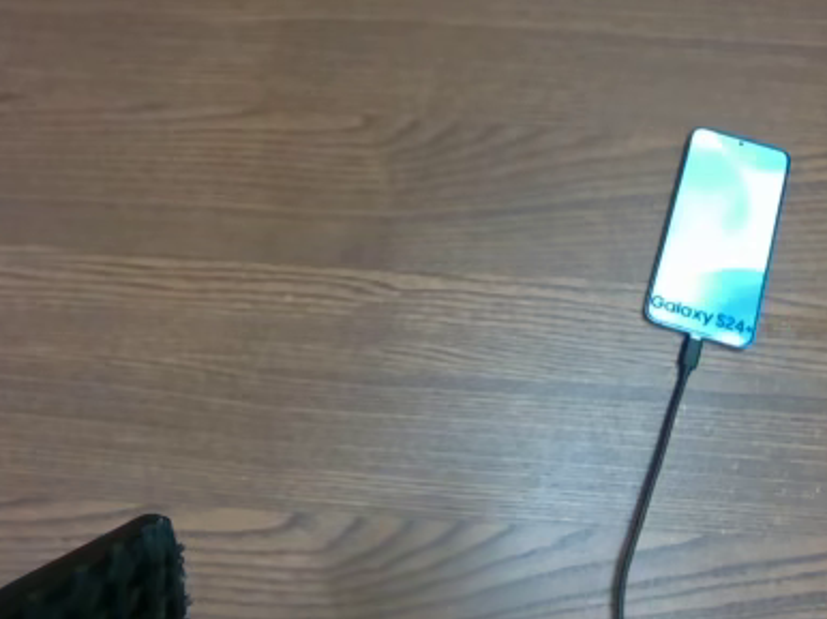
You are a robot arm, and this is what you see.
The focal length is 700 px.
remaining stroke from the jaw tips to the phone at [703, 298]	358mm.
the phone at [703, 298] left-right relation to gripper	Right.
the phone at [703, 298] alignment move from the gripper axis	126mm to the right / 131mm down.
